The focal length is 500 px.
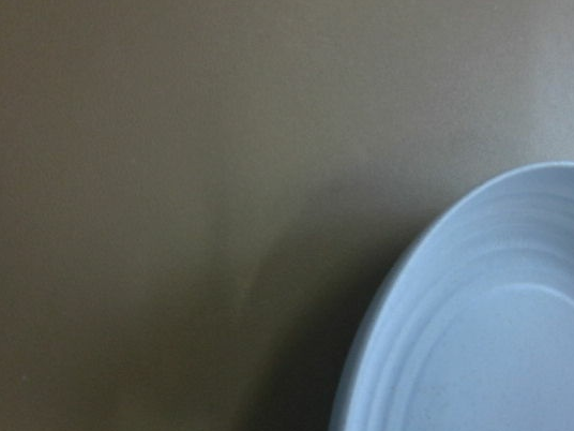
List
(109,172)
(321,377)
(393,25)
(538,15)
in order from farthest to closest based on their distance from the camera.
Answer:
(538,15) > (393,25) > (321,377) > (109,172)

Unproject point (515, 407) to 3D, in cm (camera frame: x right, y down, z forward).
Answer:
(9.3, 7.8, 19.9)

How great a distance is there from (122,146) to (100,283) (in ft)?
0.137

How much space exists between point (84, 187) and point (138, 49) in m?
0.046

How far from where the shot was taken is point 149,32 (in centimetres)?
15.9

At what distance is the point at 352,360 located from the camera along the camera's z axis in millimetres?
162

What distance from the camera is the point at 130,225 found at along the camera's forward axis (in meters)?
0.151

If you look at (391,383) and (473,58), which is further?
(473,58)

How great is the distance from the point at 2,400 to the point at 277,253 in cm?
9.0

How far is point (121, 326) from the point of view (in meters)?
0.147

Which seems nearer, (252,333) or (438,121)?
(252,333)

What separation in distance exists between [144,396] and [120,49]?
10.5cm

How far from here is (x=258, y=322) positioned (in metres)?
0.163

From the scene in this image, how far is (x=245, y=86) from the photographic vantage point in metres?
0.170

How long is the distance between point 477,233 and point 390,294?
4.5cm

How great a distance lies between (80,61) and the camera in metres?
0.150

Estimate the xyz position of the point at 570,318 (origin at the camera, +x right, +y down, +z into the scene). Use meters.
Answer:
(0.124, 0.045, 0.216)

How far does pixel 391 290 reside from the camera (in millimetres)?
166

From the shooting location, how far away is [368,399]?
0.165 metres

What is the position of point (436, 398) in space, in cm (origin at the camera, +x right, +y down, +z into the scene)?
(5.6, 6.8, 18.3)

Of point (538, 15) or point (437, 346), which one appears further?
point (538, 15)

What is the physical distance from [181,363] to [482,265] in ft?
0.386

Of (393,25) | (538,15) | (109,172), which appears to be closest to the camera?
(109,172)
